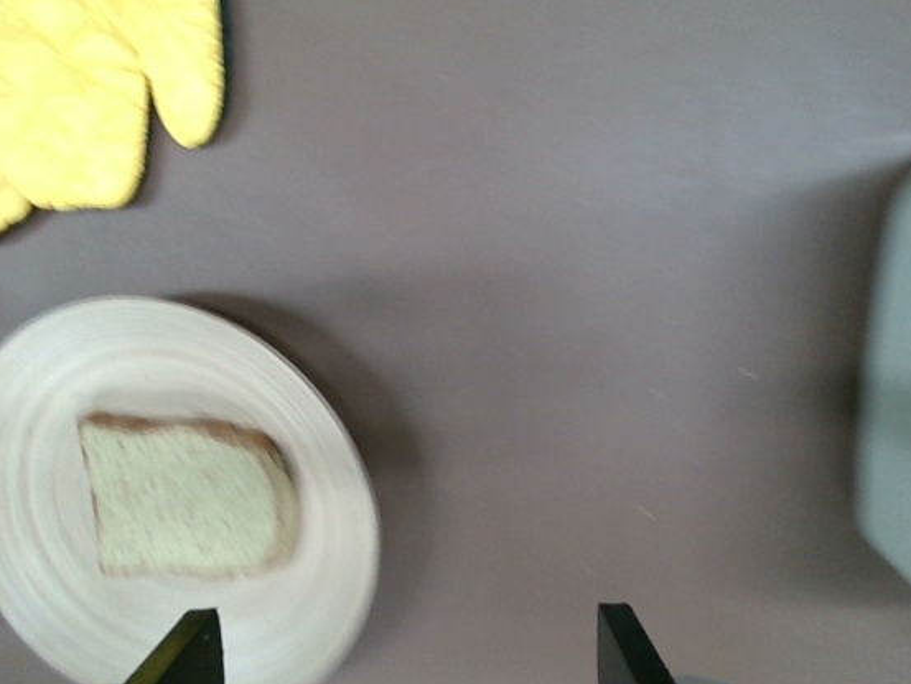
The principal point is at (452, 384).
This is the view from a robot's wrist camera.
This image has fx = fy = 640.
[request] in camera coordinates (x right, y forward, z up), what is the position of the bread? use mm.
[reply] -177, 434, -76
